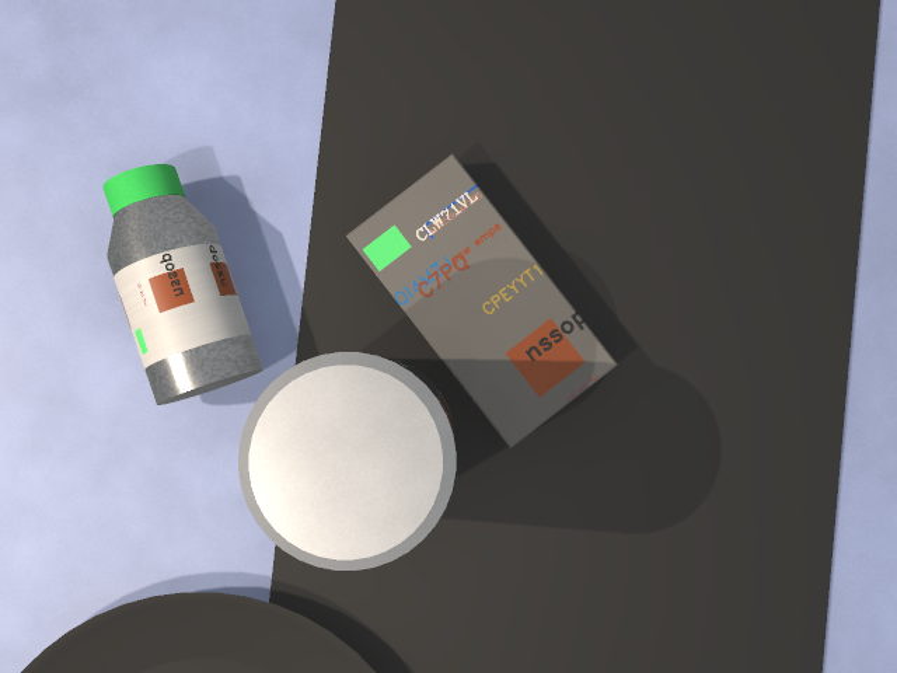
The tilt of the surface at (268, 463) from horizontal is 0 deg.
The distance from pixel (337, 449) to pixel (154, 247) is 5 inches.
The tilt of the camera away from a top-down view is 2 deg.
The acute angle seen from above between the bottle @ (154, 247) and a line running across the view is 71 deg.
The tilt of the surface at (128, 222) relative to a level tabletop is 33 deg.
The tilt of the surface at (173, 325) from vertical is 88 deg.
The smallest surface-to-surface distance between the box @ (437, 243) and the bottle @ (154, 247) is 2 inches.
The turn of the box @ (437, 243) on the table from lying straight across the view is 52 deg.
